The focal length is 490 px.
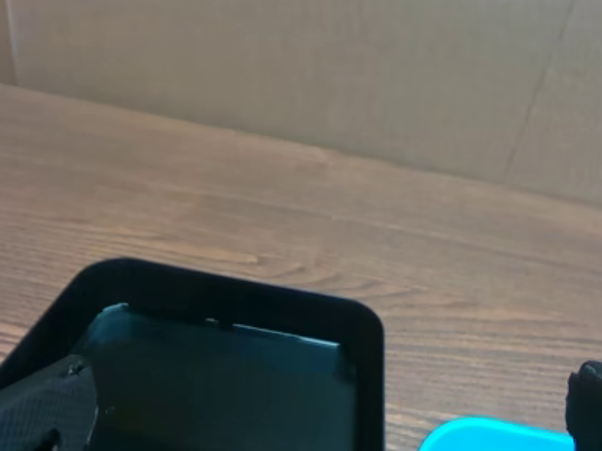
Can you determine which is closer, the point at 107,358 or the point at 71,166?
the point at 107,358

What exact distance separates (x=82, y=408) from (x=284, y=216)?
1.222 feet

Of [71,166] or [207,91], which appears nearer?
[71,166]

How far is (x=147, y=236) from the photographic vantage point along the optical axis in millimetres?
410

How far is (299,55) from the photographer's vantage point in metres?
0.580

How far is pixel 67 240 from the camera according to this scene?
0.390 meters

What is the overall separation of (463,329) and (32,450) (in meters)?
0.331

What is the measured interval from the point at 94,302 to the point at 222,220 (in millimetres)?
158

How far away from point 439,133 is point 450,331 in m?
0.309

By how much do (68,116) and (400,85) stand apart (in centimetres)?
39.3

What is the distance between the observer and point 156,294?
1.037 ft

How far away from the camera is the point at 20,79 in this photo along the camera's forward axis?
674mm

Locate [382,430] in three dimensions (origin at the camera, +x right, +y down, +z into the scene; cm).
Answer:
(4.0, 10.0, 23.9)

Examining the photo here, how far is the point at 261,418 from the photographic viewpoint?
0.904ft

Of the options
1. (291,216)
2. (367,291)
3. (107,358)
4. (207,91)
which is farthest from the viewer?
(207,91)

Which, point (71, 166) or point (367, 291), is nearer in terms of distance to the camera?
point (367, 291)

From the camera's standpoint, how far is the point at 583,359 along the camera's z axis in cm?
35.3

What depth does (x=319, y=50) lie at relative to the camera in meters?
0.574

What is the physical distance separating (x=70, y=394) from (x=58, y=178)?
0.425 m

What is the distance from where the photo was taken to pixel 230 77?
2.005 ft

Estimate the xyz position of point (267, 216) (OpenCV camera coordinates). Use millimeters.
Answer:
(-30, -9, 460)

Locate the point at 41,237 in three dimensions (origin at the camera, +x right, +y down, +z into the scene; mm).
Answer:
(-199, 9, 390)

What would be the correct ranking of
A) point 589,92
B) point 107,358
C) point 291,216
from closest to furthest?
point 107,358, point 291,216, point 589,92
